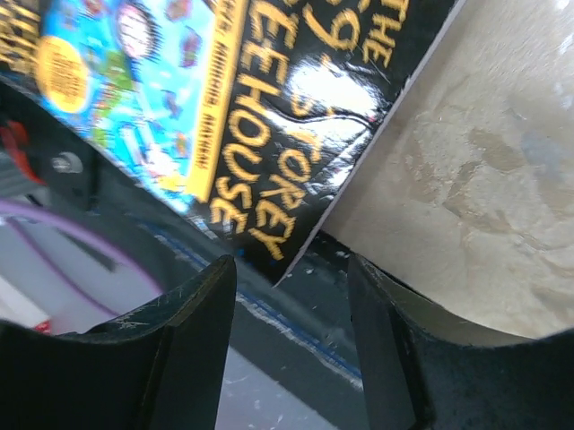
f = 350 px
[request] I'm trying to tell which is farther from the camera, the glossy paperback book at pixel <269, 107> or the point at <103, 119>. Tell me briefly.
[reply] The point at <103, 119>, by depth.
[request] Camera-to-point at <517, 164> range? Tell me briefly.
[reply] Around 11.3 cm.
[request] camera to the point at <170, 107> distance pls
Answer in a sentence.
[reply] The depth is 14.2 cm.
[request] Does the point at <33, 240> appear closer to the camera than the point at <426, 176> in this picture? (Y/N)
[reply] N
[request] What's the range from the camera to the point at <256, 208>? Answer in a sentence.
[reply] The camera is 14.5 cm from the point at <256, 208>.
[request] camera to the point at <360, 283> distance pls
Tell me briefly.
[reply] Estimated at 12.1 cm.
